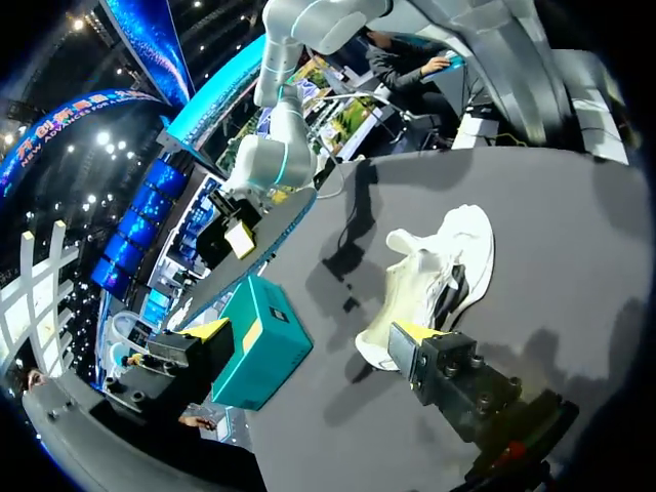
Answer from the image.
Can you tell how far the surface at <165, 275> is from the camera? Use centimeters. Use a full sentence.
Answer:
The estimated depth of the surface at <165, 275> from the camera is 523.4 centimeters.
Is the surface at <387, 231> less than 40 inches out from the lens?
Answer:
yep
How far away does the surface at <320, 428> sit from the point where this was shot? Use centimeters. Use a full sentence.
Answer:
Relative to the camera, the surface at <320, 428> sits at a depth of 31.8 centimeters.
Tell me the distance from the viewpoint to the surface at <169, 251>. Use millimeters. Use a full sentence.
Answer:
From the viewpoint of this photo, the surface at <169, 251> is 5242 millimeters away.
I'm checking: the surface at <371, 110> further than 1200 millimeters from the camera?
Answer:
yep
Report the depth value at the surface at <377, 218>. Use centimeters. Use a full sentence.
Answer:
The depth of the surface at <377, 218> is 56.2 centimeters.
